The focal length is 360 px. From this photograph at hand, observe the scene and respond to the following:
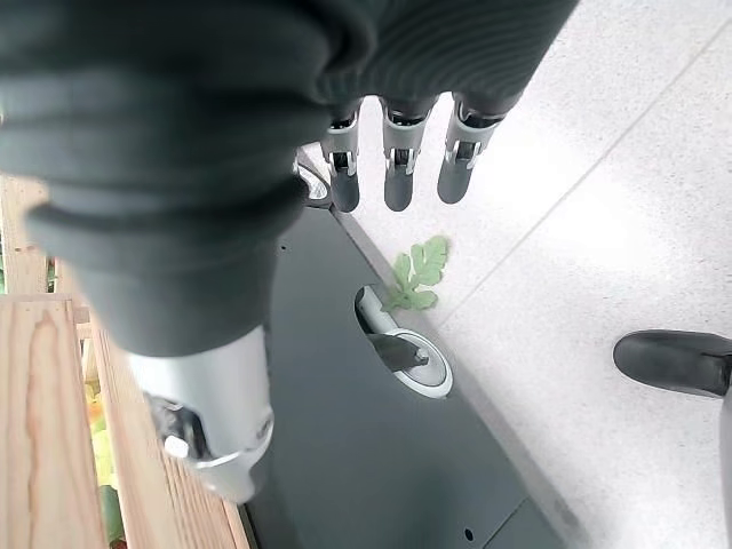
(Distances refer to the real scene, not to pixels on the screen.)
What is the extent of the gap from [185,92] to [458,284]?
0.607 m

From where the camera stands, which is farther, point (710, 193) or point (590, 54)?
point (590, 54)

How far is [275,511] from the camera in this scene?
276 millimetres

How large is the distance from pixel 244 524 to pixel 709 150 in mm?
578

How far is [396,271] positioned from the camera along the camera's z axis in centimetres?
72.4

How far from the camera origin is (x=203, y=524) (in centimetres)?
21.9

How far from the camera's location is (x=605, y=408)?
0.463 metres

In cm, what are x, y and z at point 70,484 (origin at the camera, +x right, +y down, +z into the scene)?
(-15.1, 10.4, 19.5)

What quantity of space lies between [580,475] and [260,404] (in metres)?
0.563

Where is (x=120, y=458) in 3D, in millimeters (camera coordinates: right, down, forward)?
(-137, 100, 218)

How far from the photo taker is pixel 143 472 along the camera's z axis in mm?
220

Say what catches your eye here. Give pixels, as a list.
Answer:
- dark grey platform [378,459]

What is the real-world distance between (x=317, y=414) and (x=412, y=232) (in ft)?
1.401

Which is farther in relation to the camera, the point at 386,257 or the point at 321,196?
the point at 321,196

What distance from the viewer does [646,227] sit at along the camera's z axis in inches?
17.07

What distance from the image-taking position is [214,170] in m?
0.048

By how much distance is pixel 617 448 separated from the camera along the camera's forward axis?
454mm

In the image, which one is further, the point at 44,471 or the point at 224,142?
the point at 44,471
